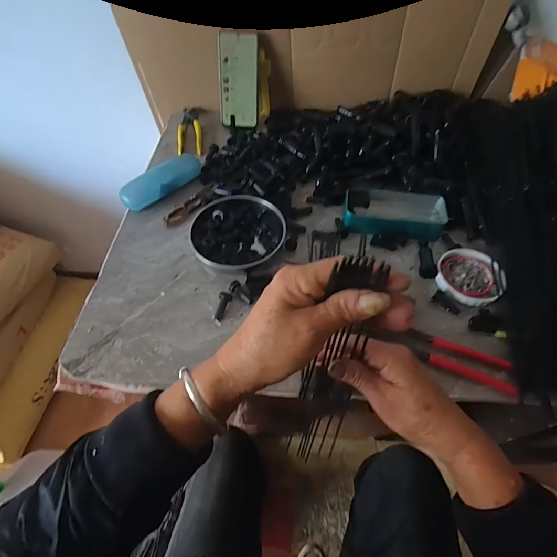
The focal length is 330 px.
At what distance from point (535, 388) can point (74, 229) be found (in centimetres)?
141.2

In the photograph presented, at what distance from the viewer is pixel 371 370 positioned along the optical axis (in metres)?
0.296

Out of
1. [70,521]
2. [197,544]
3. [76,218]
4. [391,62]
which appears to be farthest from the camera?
[76,218]

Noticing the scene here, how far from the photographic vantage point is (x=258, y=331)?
0.228 metres

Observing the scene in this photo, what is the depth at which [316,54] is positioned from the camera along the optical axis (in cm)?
66.8

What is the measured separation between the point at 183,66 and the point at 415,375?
0.806 metres

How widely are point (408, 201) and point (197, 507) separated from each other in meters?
0.573

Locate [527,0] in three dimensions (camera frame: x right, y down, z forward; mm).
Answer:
(434, -485, 584)

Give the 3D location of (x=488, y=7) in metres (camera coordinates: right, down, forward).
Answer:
(0.358, -0.462, 0.571)

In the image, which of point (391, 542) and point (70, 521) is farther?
point (391, 542)

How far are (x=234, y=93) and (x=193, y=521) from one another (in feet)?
2.487

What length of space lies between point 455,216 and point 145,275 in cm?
49.3

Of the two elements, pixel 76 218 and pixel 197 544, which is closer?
pixel 197 544

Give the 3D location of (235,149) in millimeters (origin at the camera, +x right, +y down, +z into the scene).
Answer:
(-84, -250, 650)

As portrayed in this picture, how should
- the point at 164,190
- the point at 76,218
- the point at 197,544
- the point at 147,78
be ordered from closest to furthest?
the point at 197,544, the point at 164,190, the point at 147,78, the point at 76,218

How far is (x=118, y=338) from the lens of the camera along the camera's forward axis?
42.5 cm

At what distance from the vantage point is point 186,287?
471 mm

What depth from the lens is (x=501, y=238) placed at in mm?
497

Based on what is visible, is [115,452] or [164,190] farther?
[164,190]

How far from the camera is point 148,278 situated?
0.483 m

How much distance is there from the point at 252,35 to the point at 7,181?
952mm

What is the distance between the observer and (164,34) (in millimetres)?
713

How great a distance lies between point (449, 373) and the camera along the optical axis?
39.6cm
